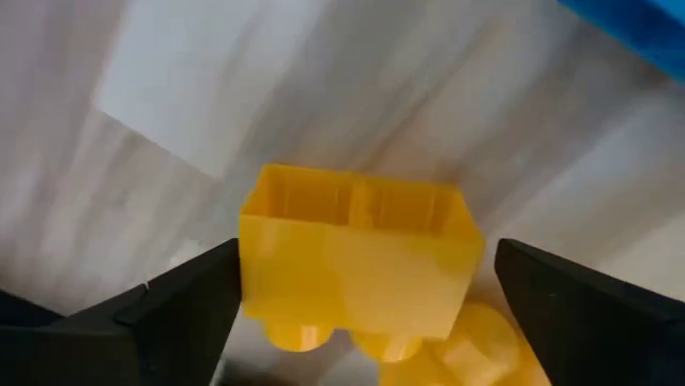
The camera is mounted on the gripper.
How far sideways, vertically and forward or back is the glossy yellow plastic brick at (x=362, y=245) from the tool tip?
0.01m to the left, then 0.01m up, then 0.02m back
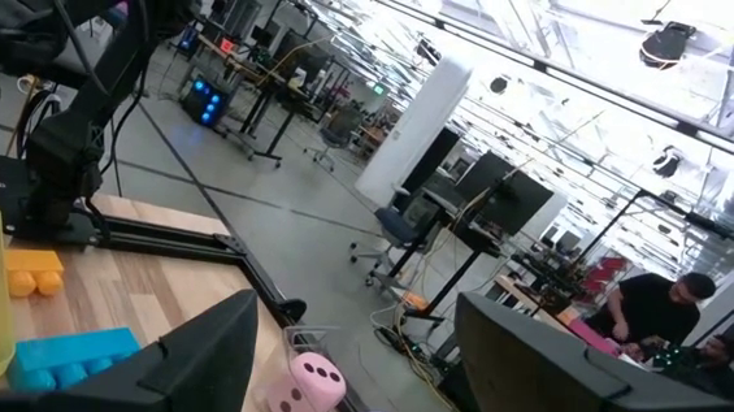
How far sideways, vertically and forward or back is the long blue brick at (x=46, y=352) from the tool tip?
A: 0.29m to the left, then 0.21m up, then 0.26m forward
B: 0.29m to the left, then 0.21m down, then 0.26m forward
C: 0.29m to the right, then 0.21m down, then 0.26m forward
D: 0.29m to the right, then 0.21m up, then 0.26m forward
B
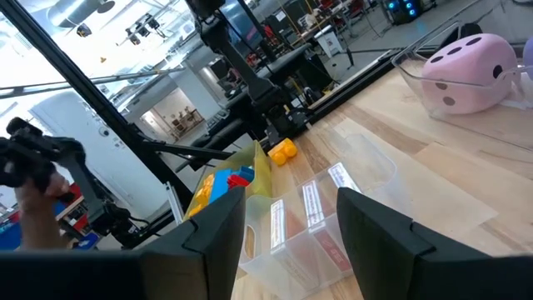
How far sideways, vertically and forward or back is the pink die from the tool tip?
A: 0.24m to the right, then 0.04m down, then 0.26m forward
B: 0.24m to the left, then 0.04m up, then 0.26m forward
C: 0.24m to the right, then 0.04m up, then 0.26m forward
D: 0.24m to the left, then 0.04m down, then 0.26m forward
C
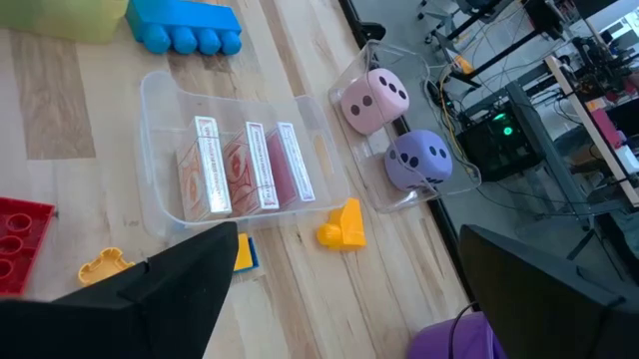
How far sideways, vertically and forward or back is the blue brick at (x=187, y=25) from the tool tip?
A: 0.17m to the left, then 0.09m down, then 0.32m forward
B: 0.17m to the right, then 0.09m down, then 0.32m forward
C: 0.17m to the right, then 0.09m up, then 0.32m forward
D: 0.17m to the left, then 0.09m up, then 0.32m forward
D
